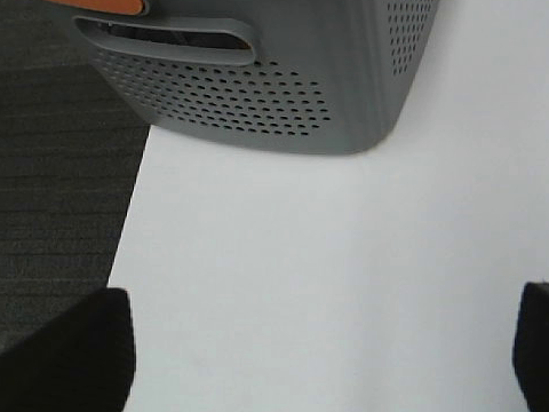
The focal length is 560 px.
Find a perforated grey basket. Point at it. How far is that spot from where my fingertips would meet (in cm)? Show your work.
Where the fingertips would meet: pixel (323, 326), depth ~ 12.1 cm
Perforated grey basket: pixel (329, 30), depth ~ 30.7 cm
Forward = object depth - fingertip depth = 30.7 - 12.1 = 18.6 cm
Right of the fingertips ~ 0.3 cm
Down from the fingertips ~ -11.2 cm
Total distance = sqrt(forward**2 + right**2 + down**2) = sqrt(18.6**2 + 0.3**2 + (-11.2)**2) = 21.7 cm
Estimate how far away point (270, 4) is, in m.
0.29
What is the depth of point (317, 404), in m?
0.35
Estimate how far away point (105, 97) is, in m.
1.44
